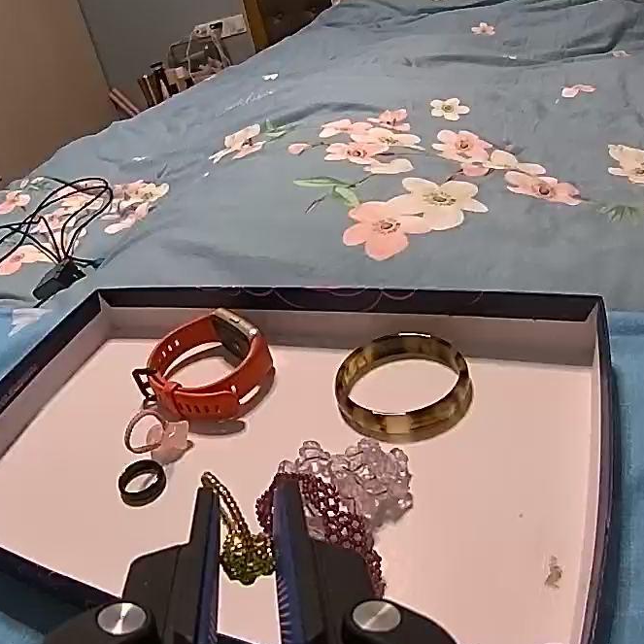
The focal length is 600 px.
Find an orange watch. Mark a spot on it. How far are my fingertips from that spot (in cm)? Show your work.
Where the fingertips would meet: pixel (247, 523), depth ~ 12.9 cm
Orange watch: pixel (225, 398), depth ~ 28.0 cm
Ahead = object depth - fingertip depth = 28.0 - 12.9 = 15.1 cm
Right of the fingertips ~ -0.9 cm
Down from the fingertips ~ -1.8 cm
Total distance = sqrt(ahead**2 + right**2 + down**2) = sqrt(15.1**2 + (-0.9)**2 + (-1.8)**2) = 15.2 cm
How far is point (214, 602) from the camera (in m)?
0.089
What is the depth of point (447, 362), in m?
0.274
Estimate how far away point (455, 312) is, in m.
0.273
